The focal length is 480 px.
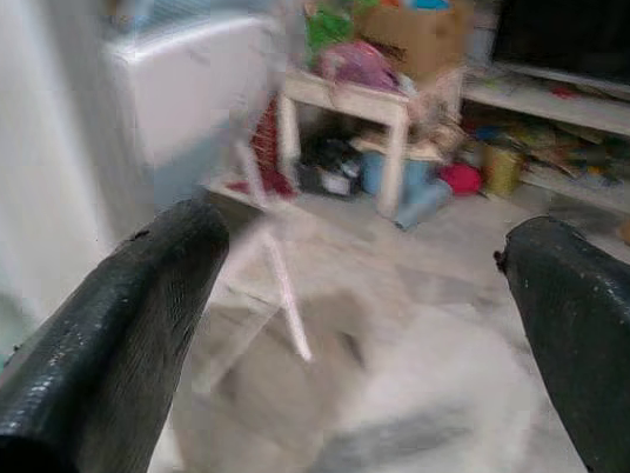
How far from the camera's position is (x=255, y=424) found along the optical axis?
0.946 meters

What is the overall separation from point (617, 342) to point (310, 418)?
952mm

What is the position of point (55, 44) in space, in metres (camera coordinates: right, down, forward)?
(-0.168, -0.125, 0.306)

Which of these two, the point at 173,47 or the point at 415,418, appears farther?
the point at 415,418

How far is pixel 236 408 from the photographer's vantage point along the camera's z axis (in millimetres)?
971

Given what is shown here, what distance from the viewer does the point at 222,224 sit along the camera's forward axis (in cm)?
10.7

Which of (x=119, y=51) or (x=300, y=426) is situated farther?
(x=300, y=426)

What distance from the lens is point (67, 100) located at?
328 mm

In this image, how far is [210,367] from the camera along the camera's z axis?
105.3 cm

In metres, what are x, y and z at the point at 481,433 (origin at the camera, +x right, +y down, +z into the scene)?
(0.320, 0.378, 0.927)

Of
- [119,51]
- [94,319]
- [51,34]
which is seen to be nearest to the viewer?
[94,319]

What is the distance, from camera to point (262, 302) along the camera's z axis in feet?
3.989

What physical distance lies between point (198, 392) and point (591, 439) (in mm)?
1012

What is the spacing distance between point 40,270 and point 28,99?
0.116 meters

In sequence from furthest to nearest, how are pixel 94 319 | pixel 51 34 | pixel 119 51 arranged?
1. pixel 119 51
2. pixel 51 34
3. pixel 94 319

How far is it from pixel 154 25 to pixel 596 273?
55.9 cm

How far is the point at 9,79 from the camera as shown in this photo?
0.288 meters

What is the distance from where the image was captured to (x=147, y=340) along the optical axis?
7.0 cm

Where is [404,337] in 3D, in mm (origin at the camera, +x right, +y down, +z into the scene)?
(210, 234, 1123)

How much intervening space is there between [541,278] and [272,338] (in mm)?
1070

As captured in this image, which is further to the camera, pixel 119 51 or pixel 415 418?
pixel 415 418

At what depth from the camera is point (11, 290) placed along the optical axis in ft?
1.075

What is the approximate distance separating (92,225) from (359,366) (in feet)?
2.566
